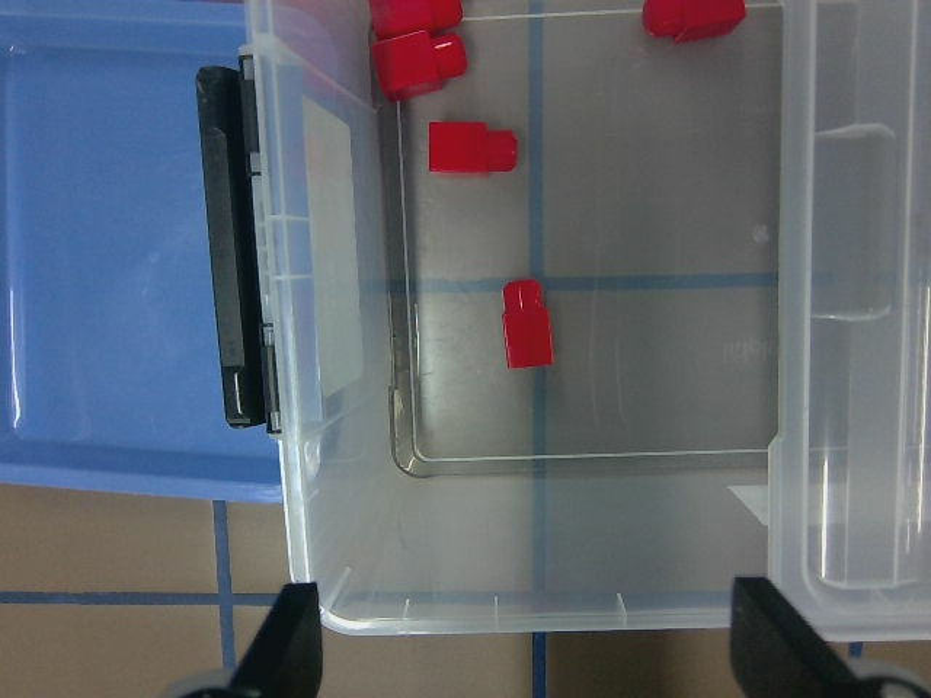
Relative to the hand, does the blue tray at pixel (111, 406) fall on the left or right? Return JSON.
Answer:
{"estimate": "left"}
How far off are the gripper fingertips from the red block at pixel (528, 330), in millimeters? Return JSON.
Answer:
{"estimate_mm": 291}
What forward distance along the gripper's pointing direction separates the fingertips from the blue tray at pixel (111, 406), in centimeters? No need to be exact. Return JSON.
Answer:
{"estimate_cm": 33}
